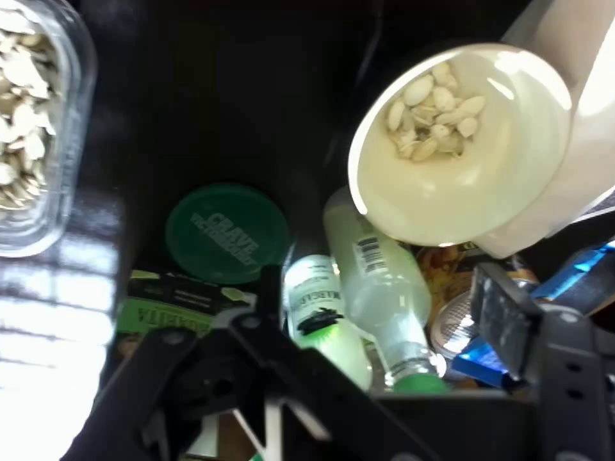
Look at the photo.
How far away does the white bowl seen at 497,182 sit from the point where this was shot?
0.277 m
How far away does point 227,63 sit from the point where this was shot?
0.270 m
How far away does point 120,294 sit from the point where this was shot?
0.369 m
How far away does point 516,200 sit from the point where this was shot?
0.270 m
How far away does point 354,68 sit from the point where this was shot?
0.281 m
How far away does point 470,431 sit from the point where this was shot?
0.087 m
